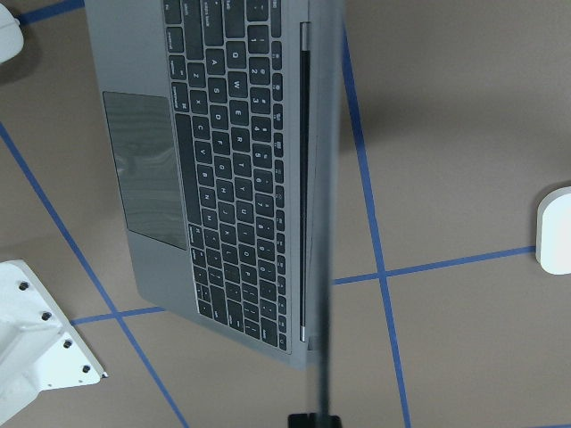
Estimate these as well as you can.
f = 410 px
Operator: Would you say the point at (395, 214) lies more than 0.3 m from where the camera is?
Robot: yes
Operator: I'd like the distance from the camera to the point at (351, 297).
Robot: From where the picture was taken, the point at (351, 297) is about 0.572 m away.
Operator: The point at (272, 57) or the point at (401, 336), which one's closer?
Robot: Weighing the point at (401, 336) against the point at (272, 57) for camera distance, the nearer is the point at (272, 57).
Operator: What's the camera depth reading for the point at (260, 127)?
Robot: The distance between the lens and the point at (260, 127) is 0.286 m.
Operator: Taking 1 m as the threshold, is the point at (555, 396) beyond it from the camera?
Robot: no
